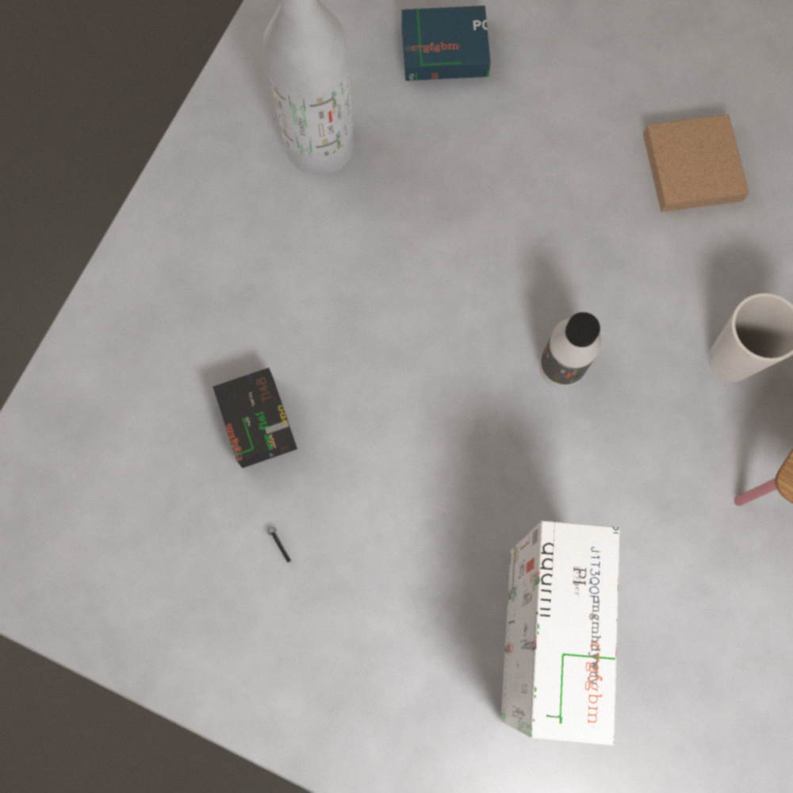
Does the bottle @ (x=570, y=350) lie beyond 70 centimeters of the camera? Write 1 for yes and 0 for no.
1
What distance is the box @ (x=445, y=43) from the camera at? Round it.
The distance between the lens and the box @ (x=445, y=43) is 109 centimeters.
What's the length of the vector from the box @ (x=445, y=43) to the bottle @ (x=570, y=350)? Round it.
As the crow flies, the box @ (x=445, y=43) to the bottle @ (x=570, y=350) is 40 centimeters.
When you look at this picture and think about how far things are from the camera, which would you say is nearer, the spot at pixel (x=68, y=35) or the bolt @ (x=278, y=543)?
Measured from the camera, the closer of the spot at pixel (x=68, y=35) and the bolt @ (x=278, y=543) is the bolt @ (x=278, y=543).
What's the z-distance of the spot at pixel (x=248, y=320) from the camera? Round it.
The camera is separated from the spot at pixel (x=248, y=320) by 103 centimeters.
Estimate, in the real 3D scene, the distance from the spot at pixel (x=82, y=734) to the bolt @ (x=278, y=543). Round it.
From the spot at pixel (x=82, y=734) to the bolt @ (x=278, y=543) it is 79 centimeters.
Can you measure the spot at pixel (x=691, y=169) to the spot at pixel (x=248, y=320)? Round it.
A straight line from the spot at pixel (x=691, y=169) to the spot at pixel (x=248, y=320) would be 50 centimeters long.
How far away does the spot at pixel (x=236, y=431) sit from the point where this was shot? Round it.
The estimated depth of the spot at pixel (x=236, y=431) from the camera is 96 centimeters.
